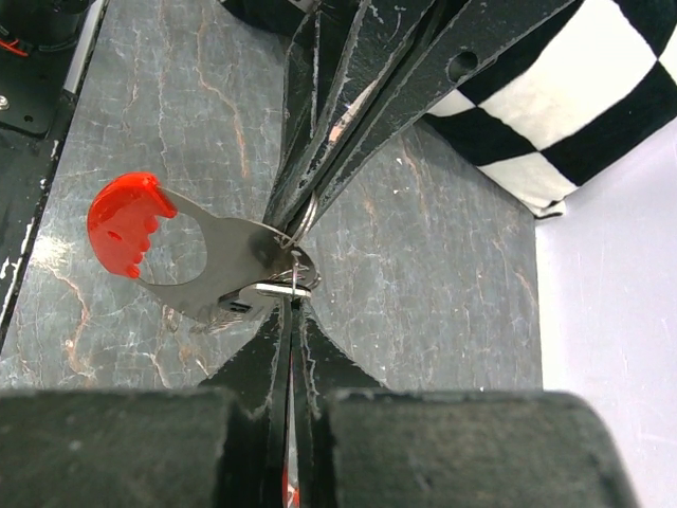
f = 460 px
the spot at pixel column 645, row 385 further from lens than the spot at pixel column 225, row 223
Answer:
yes
how far away is the spot at pixel column 291, row 326 from the camera in this shot
Use a full sentence.
Answer:
Looking through the camera, the spot at pixel column 291, row 326 is about 115 millimetres away.
how far is the spot at pixel column 412, row 278 from the spot at pixel column 225, row 223 in real life
Use a full sentence.
Answer:
The vector from the spot at pixel column 225, row 223 to the spot at pixel column 412, row 278 has a length of 450 millimetres.
depth check: the spot at pixel column 412, row 278 vs the spot at pixel column 286, row 186, which is farther
Use a full sentence.
Answer:
Comparing how far the spot at pixel column 412, row 278 and the spot at pixel column 286, row 186 are from the camera, the farther is the spot at pixel column 412, row 278.
Tell me how far into the scene the spot at pixel column 388, row 134 sits, measured from the camera. Use a full sentence.
Answer:
The picture puts the spot at pixel column 388, row 134 at a depth of 144 millimetres.
Is the spot at pixel column 671, row 334 more distant from the camera than 490 millimetres?
Answer:
yes
